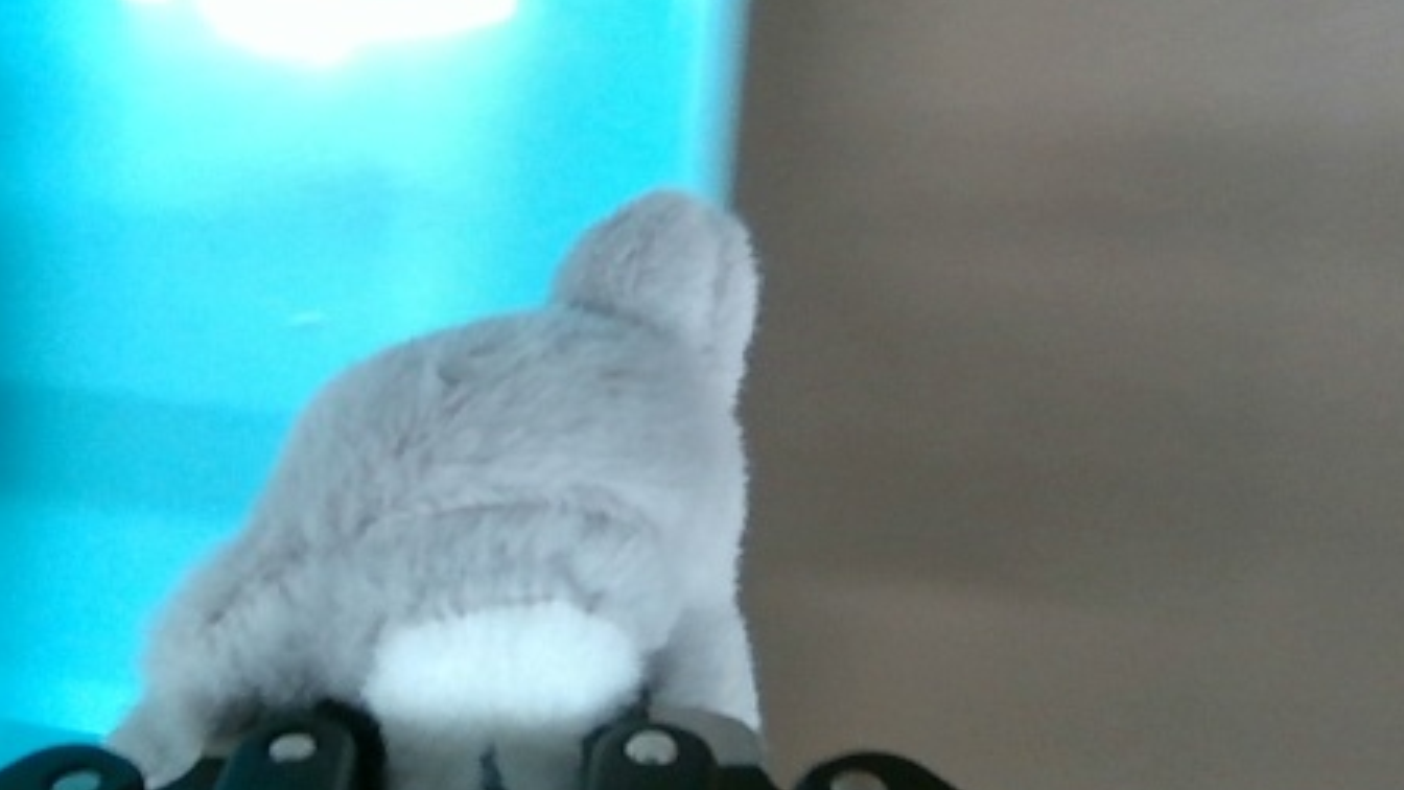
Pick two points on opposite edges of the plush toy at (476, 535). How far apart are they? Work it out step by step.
Physical span ≈ 5.9 cm
Edges: (314, 401), (684, 707)
Span in the image = √((684 - 314)² + (707 - 401)²) = 480 px
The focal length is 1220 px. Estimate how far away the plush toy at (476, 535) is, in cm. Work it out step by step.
Depth = focal length × physical span / span in the image = 1220 × 5.9 / 480 = 15.0 cm
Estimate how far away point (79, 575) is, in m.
0.40
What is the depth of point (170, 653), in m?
0.14
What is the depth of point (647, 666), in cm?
13.6
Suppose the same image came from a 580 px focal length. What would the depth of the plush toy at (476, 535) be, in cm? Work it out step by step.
Depth = focal length × physical span / span in the image = 580 × 5.9 / 480 = 7.1 cm
